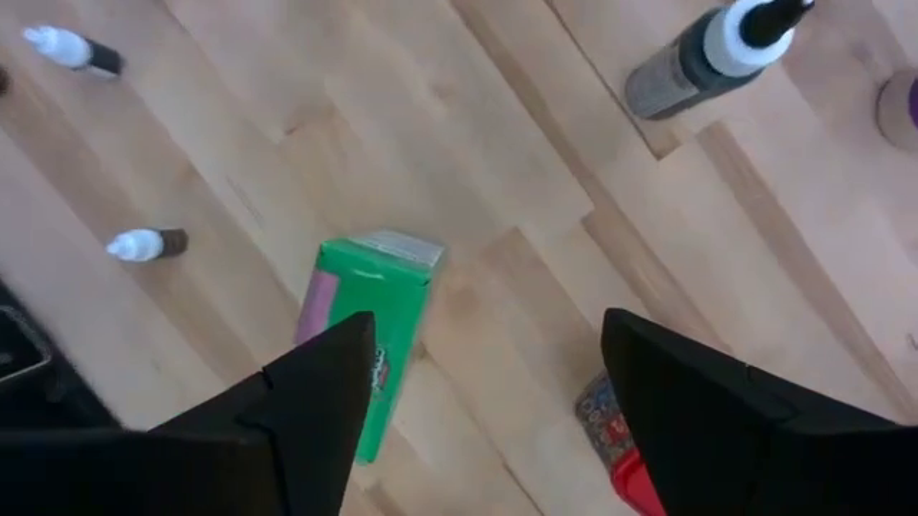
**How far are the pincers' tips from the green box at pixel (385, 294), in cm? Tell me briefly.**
Close to 5.7 cm.

